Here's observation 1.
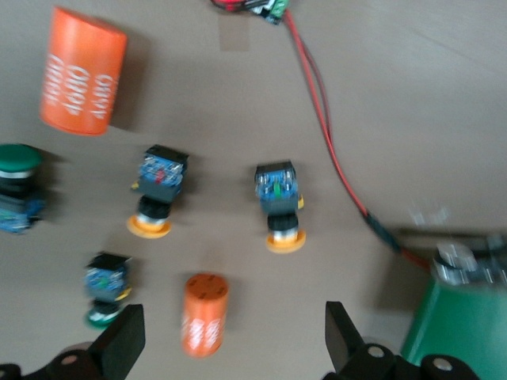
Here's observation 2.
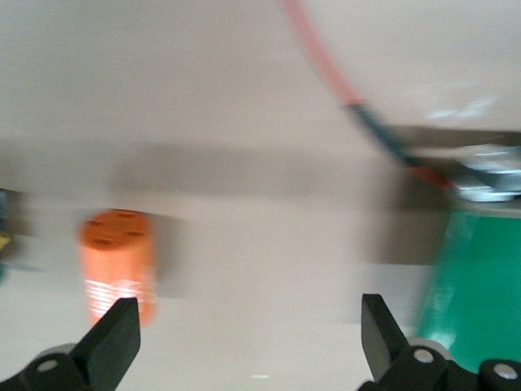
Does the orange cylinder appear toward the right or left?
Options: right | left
left

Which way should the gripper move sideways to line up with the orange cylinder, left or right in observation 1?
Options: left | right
left

